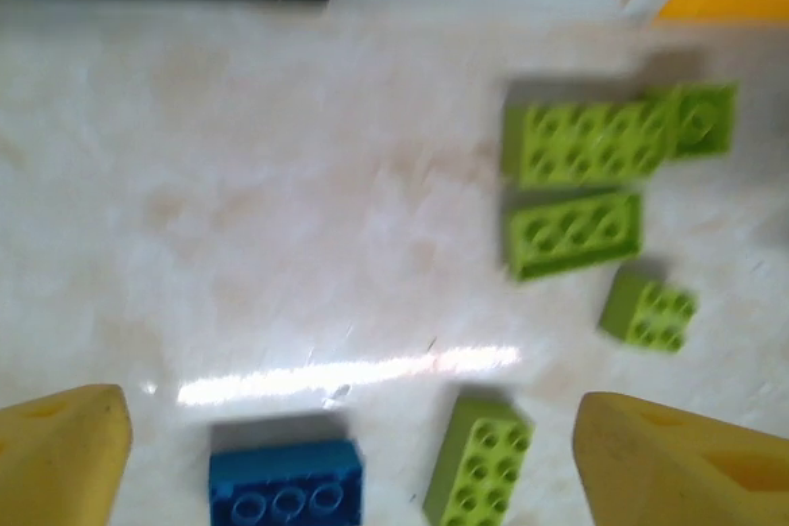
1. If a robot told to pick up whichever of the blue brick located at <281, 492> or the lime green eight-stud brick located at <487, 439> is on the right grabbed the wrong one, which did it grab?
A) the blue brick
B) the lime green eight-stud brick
A)
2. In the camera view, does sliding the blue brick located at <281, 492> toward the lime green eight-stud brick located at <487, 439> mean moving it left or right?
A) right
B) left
A)
